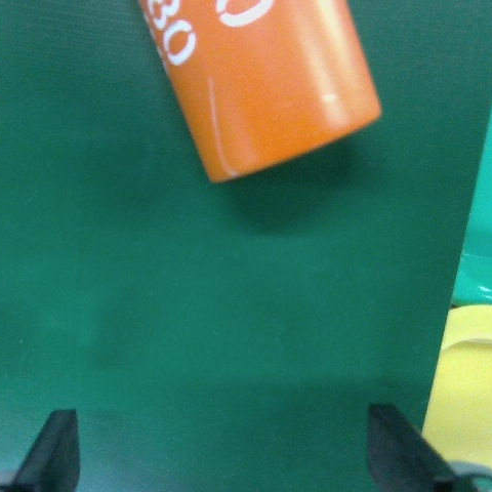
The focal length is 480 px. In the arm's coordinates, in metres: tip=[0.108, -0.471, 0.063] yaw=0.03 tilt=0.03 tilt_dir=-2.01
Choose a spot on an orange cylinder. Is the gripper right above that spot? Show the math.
Orange cylinder: pixel (270, 76)
Where the gripper would land: (219, 417)
Gap right in the image ≈ 0.011 m
Gap up in the image ≈ 0.103 m
Image right, in the arm's axes = (cos(yaw), sin(yaw)) = (cos(0.03), sin(0.03)) = (1.000, 0.030)
Image up, in the arm's axes = (-sin(yaw), cos(yaw)) = (-0.030, 1.000)
Move = gap right · image right + gap up · image up = 0.011 · (1.000, 0.030) + 0.103 · (-0.030, 1.000) = (0.008, 0.103) m
Target = tip + move = (0.108, -0.471) + (0.008, 0.103) = (0.116, -0.368) m
Distance to move = √(0.008² + 0.103²) = 0.103 m
Lined up (within 0.02 m)? 0.103 ≥ 0.02, so no
